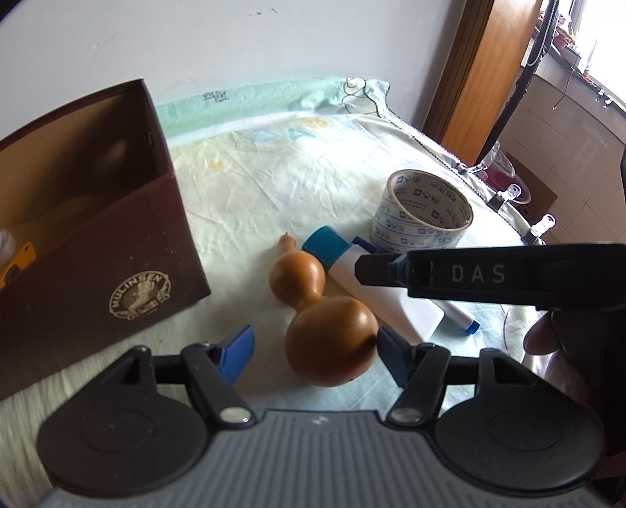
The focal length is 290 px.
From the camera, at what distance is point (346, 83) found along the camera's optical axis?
0.413m

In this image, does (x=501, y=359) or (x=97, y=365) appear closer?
(x=501, y=359)

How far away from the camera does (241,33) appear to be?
0.282m

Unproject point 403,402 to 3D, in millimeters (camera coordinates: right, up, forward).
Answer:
(20, -36, 65)

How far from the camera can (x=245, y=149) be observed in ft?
1.082

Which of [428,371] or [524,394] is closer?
[524,394]

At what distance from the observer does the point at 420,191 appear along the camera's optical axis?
277mm

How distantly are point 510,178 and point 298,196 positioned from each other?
1178mm

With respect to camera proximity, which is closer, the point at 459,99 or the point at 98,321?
the point at 98,321

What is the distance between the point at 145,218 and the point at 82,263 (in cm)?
4.0

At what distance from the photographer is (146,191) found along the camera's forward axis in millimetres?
111

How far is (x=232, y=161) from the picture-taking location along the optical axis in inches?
12.24

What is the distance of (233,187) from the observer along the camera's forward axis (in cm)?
28.2

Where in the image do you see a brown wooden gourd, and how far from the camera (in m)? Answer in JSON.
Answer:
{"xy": [325, 328], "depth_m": 0.135}

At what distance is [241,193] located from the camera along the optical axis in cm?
27.8

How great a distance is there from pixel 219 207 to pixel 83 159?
175mm

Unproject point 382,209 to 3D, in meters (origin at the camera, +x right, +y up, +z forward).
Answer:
(0.051, 0.044, 0.244)

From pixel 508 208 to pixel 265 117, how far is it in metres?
0.373

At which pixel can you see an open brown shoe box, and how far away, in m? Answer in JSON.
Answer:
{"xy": [98, 250], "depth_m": 0.107}
